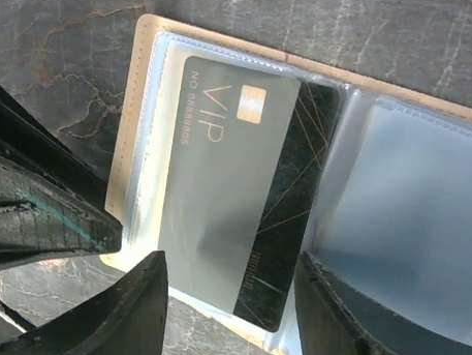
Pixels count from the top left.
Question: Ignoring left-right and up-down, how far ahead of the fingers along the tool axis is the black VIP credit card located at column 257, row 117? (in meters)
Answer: ~0.035 m.

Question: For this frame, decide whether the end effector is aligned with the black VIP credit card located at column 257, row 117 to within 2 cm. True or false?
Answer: False.

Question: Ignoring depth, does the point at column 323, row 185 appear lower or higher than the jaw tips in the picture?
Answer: Higher.

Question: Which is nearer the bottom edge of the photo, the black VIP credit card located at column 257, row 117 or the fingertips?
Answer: The fingertips.

